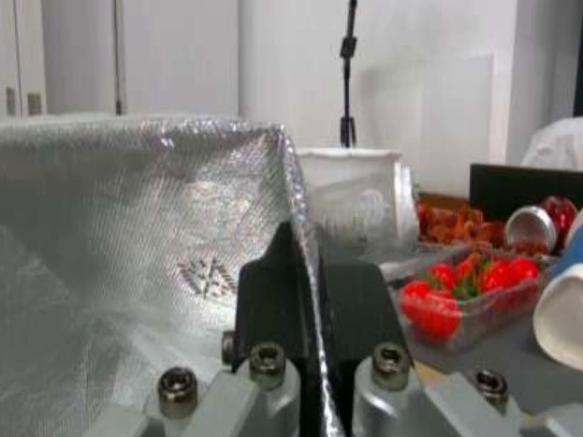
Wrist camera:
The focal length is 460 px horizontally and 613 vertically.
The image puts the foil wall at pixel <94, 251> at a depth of 20 centimeters.
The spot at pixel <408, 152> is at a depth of 107 centimeters.
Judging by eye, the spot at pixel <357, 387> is 9 centimeters from the camera.
